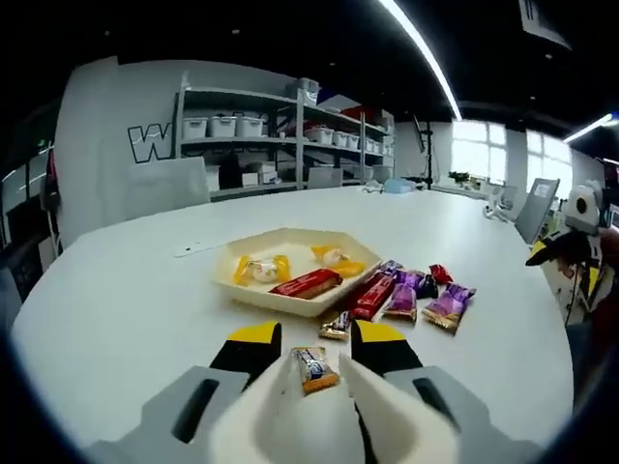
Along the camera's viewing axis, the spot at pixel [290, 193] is 1107 mm out.
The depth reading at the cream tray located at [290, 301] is 162 mm.
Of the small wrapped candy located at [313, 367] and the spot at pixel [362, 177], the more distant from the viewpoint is the spot at pixel [362, 177].
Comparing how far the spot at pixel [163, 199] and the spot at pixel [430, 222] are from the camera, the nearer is the spot at pixel [430, 222].
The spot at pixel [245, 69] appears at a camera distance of 2038 mm.
